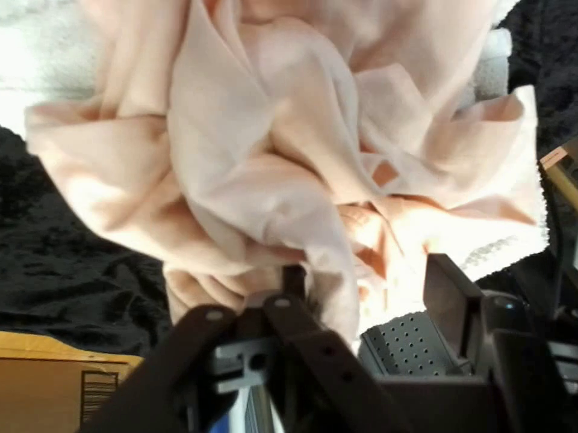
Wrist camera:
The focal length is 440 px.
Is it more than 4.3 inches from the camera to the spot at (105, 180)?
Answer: Yep
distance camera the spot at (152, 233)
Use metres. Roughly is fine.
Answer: About 0.15 metres
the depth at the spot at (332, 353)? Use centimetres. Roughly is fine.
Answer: About 10 centimetres
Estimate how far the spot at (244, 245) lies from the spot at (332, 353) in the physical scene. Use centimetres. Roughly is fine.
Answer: About 6 centimetres
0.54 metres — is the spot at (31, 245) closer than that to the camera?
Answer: Yep
